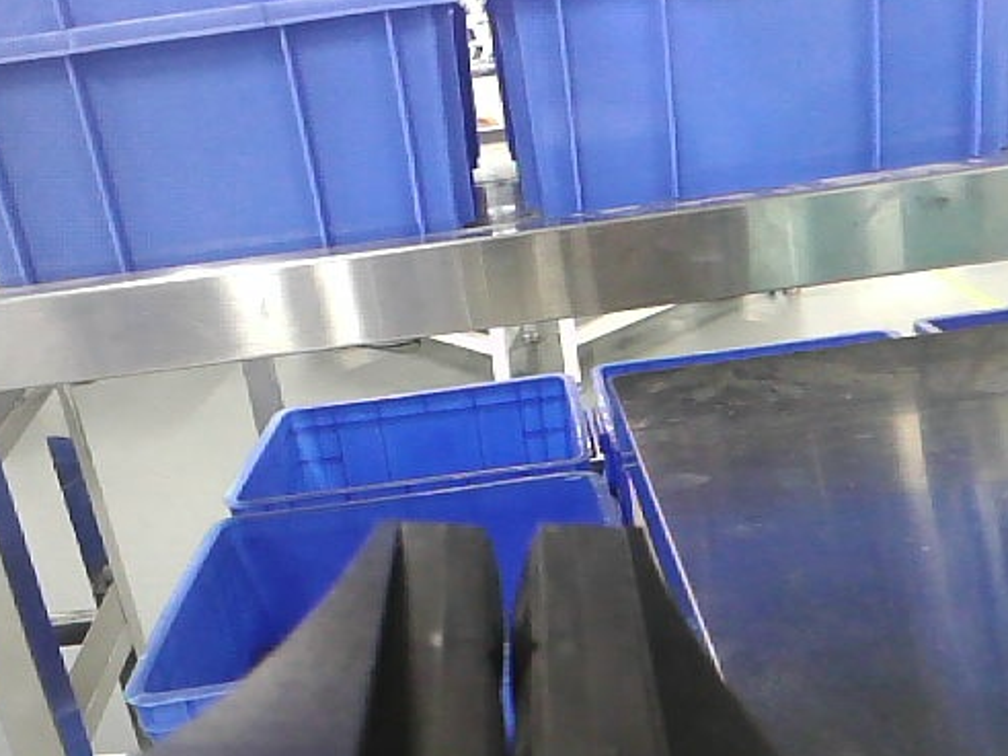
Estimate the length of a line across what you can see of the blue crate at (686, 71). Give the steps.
True size ≈ 32.2 cm
Opposite edges: (506, 97), (1006, 26)
Size in pixels = sqrt((1006 - 506)^2 + (97 - 26)^2) = 505 px
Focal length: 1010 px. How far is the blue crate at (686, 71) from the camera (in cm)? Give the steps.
Depth = focal length * true size / size in pixels = 1010 * 32.2 / 505 = 64.4 cm
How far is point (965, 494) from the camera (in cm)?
45.7
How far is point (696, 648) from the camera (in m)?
0.097
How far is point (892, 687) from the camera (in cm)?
34.3
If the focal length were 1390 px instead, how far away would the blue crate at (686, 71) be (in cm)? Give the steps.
Depth = focal length * true size / size in pixels = 1390 * 32.2 / 505 = 88.6 cm
